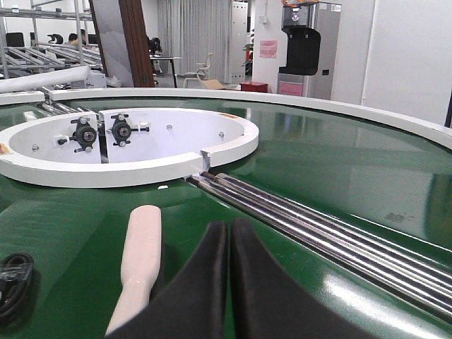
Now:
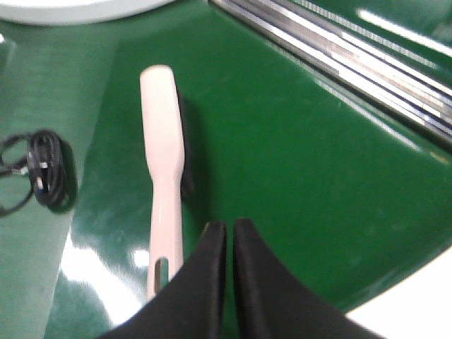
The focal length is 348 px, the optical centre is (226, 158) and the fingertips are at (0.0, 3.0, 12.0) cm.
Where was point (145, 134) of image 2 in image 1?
[125, 249]
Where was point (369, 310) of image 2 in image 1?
out of view
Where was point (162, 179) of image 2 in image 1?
[134, 280]
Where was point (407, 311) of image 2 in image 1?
out of view
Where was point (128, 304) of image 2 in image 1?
out of view
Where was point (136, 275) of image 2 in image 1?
out of view
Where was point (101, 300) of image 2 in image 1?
out of view
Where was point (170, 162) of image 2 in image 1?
[145, 268]
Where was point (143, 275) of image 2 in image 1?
out of view
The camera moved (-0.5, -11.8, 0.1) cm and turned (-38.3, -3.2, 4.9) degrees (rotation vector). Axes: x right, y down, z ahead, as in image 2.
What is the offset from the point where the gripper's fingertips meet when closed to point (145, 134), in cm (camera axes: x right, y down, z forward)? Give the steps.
Match in image 1: (125, 249)
Lens distortion: small
Without the rotation = (125, 249) rotated by (38.3, 3.2, -4.9) degrees = (140, 15)
Disparity in y = 15 - 134 = -119 px
Pixels from centre = 15 - 158 = -143 px
Depth = (focal length * move down - pixels from centre * move ahead) / disparity = (348 * (-11.8) - (-143) * 0.1) / (-119) = (-4106.4 - (-14.3)) / (-119) = -4092.1 / (-119) = 34.4 cm
Right of the camera = (x - centre x) * depth / focal length = (145 - 226) * 34.4 / 348 = -8.0 cm
Down from the camera = (y - centre y) * depth / focal length = (134 - 158) * 34.4 / 348 = -2.4 cm
From the fingertips = (right, down, depth) - fingertips = (-8.0, -2.4, 34.4) - (0.0, 3.0, 12.0) = (-8.0, -5.4, 22.4) cm
Would the fingertips close on that exact spot? no
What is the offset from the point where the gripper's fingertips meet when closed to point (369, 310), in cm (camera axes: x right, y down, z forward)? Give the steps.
Match in image 1: out of view, so can't triangulate
Estimated depth ≈ 28.9 cm
Right of the camera ≈ 11.7 cm
Down from the camera ≈ 12.5 cm
From the fingertips = (right, down, depth) - fingertips = (11.7, 12.5, 28.9) - (0.0, 3.0, 12.0) = (11.7, 9.5, 16.9) cm
Would the fingertips close on that exact spot? no
